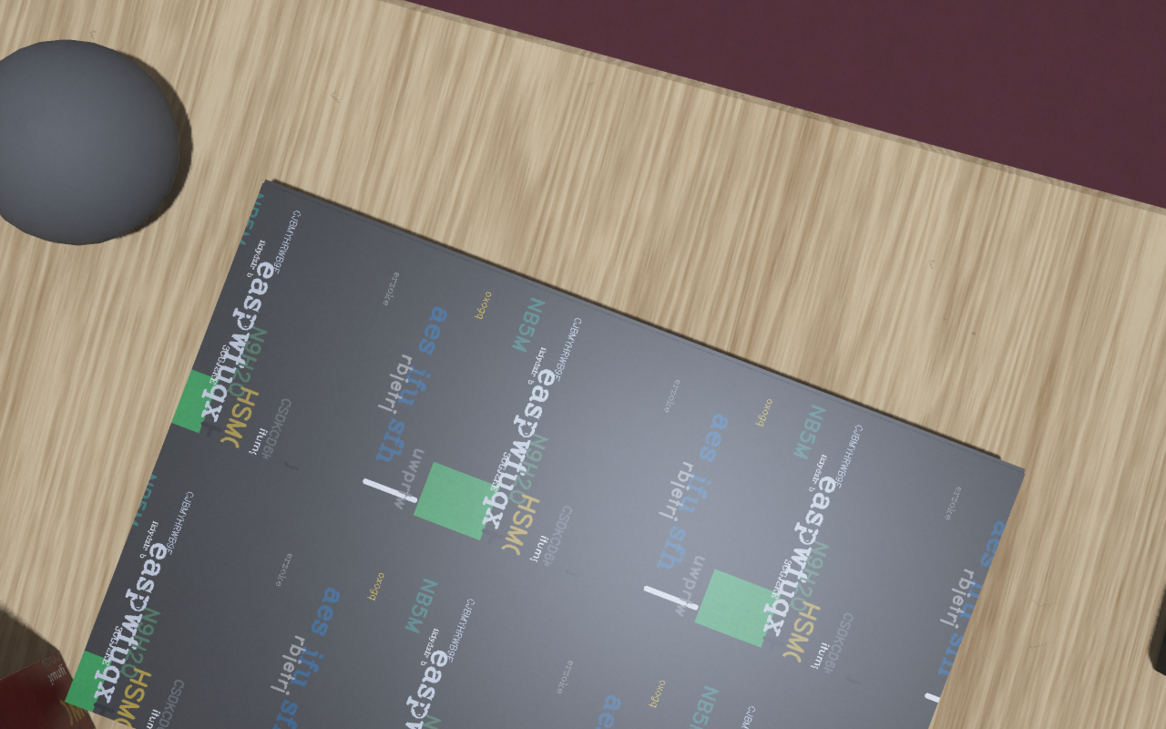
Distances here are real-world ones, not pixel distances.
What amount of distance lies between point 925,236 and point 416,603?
0.460ft

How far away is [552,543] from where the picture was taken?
291 mm

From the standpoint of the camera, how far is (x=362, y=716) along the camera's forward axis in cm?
29.1

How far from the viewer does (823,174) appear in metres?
0.307

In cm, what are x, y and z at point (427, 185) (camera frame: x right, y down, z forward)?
(-3.5, -4.1, 30.7)

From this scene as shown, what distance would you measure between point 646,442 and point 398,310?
60 millimetres

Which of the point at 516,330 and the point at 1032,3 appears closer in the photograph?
the point at 516,330

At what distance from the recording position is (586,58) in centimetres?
30.7

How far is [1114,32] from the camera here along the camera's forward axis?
1.223 metres

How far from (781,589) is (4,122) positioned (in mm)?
185

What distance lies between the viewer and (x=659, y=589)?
0.954 ft

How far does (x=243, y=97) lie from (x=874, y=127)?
3.245 ft

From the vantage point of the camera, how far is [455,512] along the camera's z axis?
0.291 m

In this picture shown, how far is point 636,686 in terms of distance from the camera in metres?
0.291

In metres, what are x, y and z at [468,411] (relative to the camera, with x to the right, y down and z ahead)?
(-0.025, 0.010, 0.291)

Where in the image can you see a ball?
(82, 142)

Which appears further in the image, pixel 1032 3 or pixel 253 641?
pixel 1032 3
